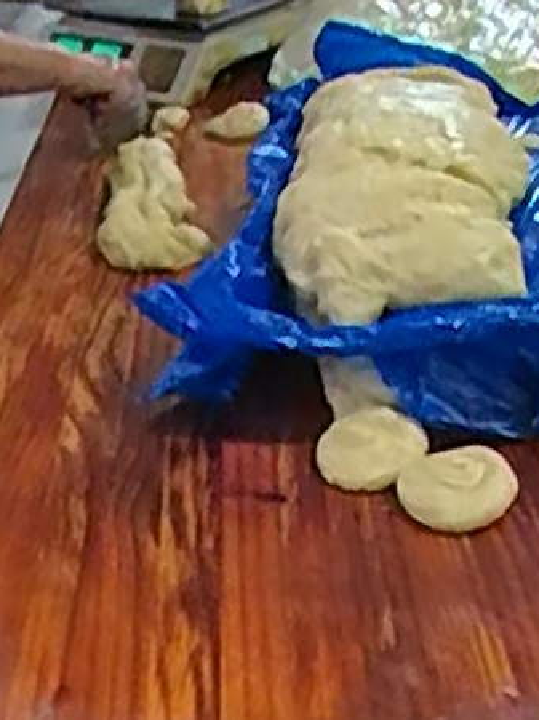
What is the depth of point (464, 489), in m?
0.84
